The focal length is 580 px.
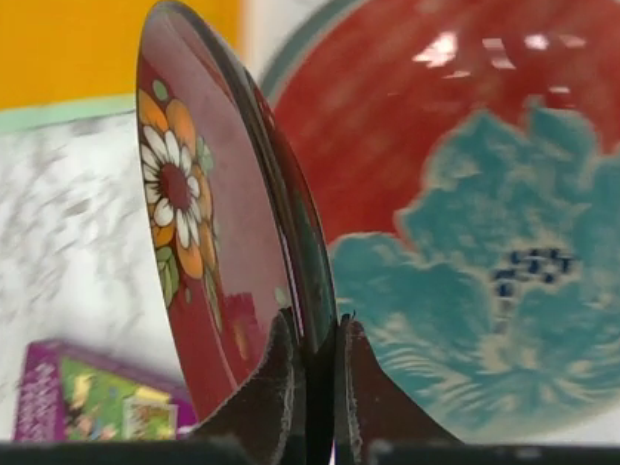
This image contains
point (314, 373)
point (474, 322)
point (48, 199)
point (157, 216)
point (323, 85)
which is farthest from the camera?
point (48, 199)

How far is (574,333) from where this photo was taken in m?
0.238

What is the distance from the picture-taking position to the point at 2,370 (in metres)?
0.452

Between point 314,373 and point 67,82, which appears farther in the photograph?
point 67,82

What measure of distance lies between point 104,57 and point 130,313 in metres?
0.172

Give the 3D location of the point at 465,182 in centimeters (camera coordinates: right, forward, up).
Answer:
(7.4, 27.1, 2.3)

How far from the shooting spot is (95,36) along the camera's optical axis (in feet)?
1.292

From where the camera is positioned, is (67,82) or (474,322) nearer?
(474,322)

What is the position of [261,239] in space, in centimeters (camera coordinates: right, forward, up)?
(-1.1, 13.3, -0.2)

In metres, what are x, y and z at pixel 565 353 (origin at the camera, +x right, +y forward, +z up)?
(0.109, 0.239, -0.051)

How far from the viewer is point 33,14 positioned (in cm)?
42.7

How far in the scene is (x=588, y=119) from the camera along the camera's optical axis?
243 millimetres

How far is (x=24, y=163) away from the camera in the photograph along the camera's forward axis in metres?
0.448

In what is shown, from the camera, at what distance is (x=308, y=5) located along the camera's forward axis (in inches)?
13.68

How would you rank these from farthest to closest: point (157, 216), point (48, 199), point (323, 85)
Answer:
1. point (48, 199)
2. point (323, 85)
3. point (157, 216)

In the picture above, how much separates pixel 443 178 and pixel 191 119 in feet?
0.496

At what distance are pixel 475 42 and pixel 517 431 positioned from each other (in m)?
0.174

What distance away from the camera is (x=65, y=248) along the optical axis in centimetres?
42.6

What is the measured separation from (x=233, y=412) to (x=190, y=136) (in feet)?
0.326

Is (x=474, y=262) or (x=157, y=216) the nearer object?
(x=157, y=216)

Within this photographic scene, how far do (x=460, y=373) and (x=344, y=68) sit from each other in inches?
6.28

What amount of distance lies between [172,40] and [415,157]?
15.6 cm

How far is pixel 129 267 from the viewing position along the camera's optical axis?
40.0 centimetres
